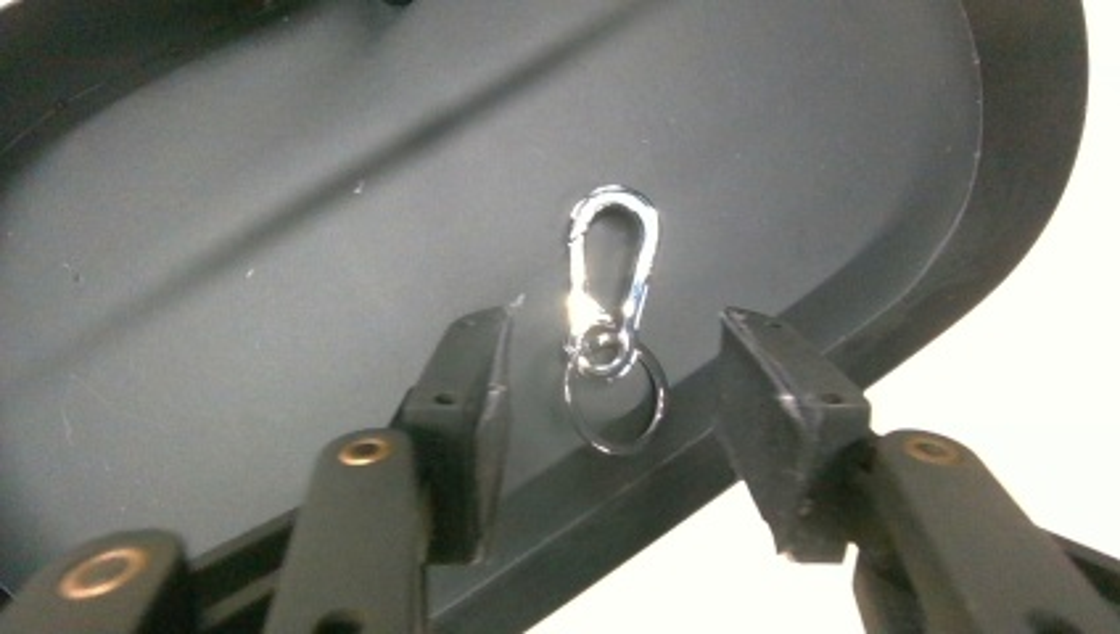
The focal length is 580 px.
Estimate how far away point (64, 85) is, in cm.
12.7
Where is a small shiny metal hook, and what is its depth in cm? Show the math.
Position in the image: (600, 328)
Opposite edges: (610, 376), (615, 186)
Apparent span = √((615 − 610)² + (376 − 186)²) = 190 px
Real span ≈ 4.9 cm
Distance from the camera = focal length × real span / apparent span = 580 × 4.9 / 190 = 15.0 cm
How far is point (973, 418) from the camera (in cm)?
16.7
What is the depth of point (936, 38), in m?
0.167
